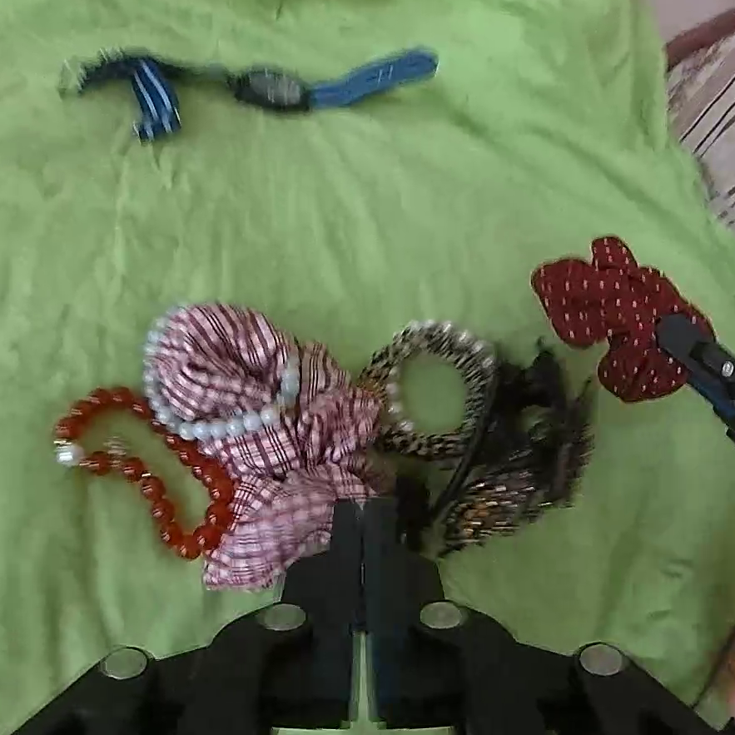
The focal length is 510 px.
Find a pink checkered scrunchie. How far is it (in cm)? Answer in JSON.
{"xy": [220, 360], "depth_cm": 15.3}
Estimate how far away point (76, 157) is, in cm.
18.3
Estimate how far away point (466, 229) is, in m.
0.271
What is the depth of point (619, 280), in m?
0.205
